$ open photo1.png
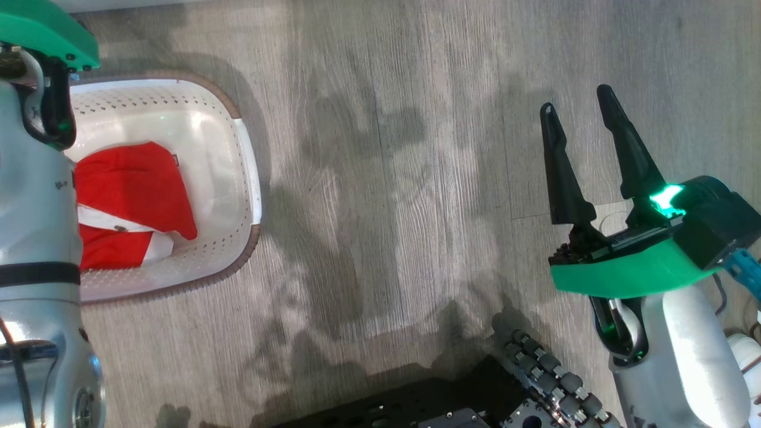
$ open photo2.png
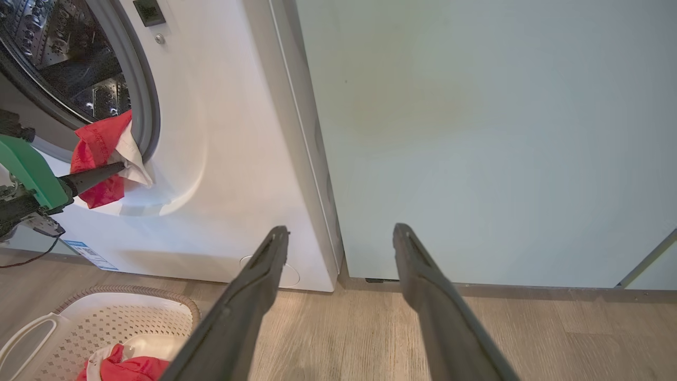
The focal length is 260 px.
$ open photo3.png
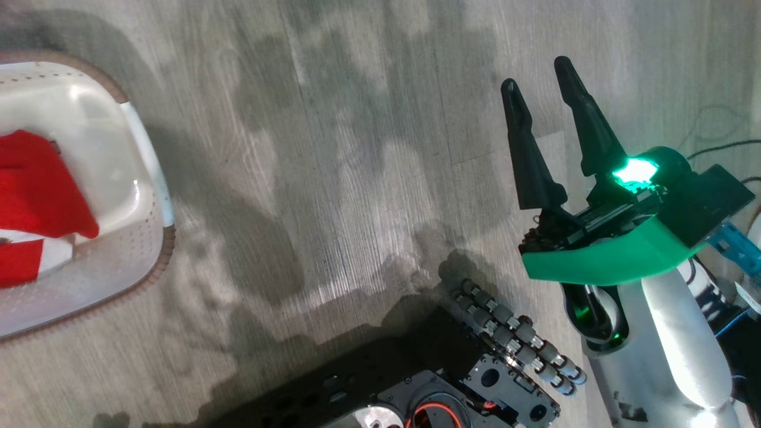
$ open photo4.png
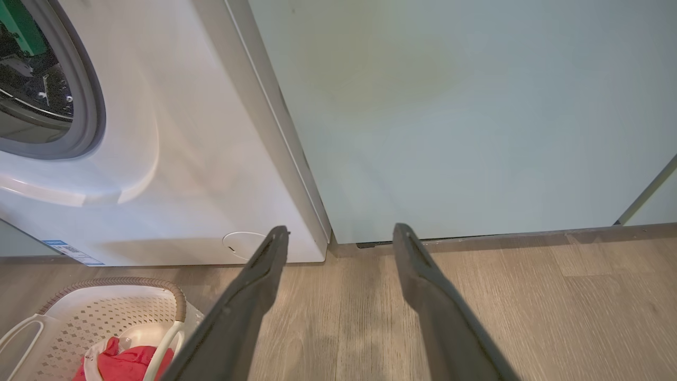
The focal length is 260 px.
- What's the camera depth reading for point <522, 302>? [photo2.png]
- 18.3 inches.
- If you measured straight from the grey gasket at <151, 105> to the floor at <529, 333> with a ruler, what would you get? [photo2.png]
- It's about 25.5 inches.
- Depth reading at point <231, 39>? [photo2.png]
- Around 8.3 inches.
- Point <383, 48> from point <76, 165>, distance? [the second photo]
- approx 16.2 inches
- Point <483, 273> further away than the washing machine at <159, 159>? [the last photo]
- yes
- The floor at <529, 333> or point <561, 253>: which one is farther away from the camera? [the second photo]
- I think the floor at <529, 333>.
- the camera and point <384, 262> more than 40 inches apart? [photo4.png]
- no
